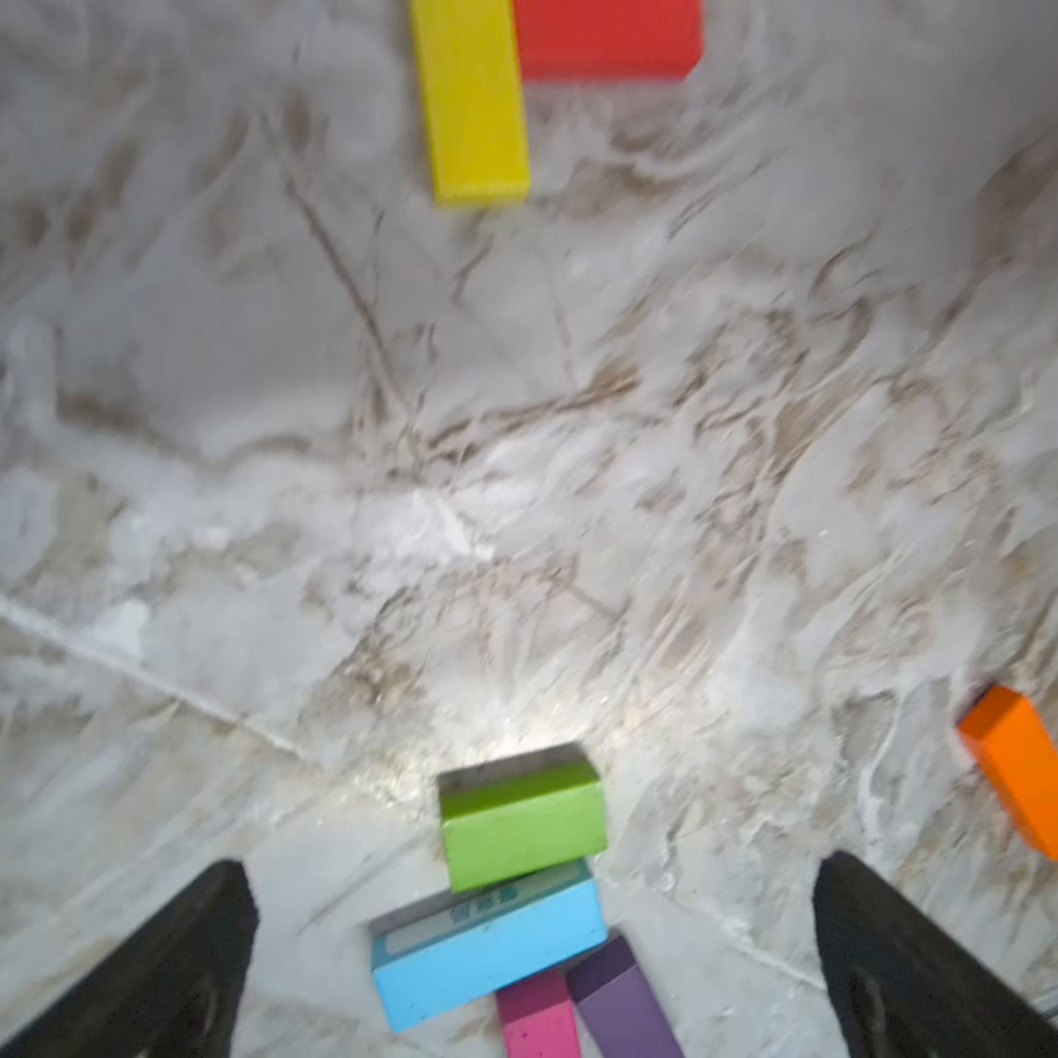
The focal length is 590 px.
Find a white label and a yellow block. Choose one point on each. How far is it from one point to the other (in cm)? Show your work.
White label: at (523, 890), depth ≈ 22.8 cm
Yellow block: at (465, 60), depth ≈ 17.0 cm
Gap in the image plane ≈ 25.4 cm
Depth gap = 22.8 - 17.0 = 5.8 cm
Total distance = √(gap in the image plane² + depth gap²) = √(25.4² + 5.8²) = 26.1 cm
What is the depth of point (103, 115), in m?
0.164
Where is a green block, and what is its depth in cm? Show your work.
Location: (523, 824)
Edges: (444, 845), (604, 807)
Span in the image = √((604 - 444)² + (845 - 807)²) = 164 px
Actual span ≈ 5.9 cm
Distance from the camera = focal length × actual span / span in the image = 590 × 5.9 / 164 = 21.2 cm
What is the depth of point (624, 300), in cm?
20.7
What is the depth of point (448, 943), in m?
0.216
